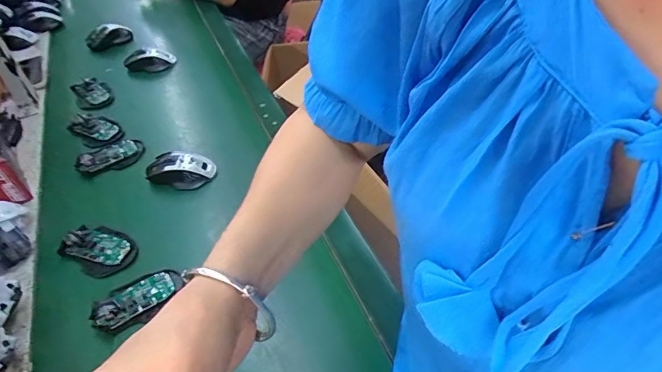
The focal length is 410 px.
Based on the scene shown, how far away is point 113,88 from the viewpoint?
94.1 centimetres

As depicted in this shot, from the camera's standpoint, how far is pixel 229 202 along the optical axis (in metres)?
0.700

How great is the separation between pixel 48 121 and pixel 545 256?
91.9 centimetres

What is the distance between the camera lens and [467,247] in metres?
0.204

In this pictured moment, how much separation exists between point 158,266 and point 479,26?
0.548 meters

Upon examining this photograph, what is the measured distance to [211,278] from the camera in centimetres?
22.6

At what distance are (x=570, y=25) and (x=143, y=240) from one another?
0.626 meters

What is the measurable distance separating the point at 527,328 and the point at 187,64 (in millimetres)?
1044

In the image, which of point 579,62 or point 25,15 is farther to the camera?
point 25,15

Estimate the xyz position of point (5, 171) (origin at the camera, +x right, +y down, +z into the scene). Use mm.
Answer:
(-511, -23, 651)

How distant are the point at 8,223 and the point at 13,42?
2.262ft

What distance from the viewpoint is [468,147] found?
0.635ft

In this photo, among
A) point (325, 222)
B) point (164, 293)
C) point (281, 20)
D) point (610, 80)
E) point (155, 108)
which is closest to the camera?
point (610, 80)

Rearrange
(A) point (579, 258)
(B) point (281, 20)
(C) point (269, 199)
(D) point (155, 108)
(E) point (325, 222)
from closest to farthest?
1. (A) point (579, 258)
2. (C) point (269, 199)
3. (E) point (325, 222)
4. (D) point (155, 108)
5. (B) point (281, 20)

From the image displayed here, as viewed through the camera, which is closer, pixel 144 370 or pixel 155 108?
pixel 144 370

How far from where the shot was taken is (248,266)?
0.239 metres

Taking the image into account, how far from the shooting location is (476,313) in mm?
208

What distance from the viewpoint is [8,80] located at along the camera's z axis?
33.01 inches

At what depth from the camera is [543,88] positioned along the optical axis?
0.525 ft

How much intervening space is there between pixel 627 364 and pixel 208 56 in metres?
1.140

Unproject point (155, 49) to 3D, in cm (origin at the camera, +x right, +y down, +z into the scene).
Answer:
(-43.0, -33.4, 101.2)

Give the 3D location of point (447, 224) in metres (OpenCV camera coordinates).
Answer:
(0.059, 0.019, 0.209)

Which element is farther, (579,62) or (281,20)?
(281,20)
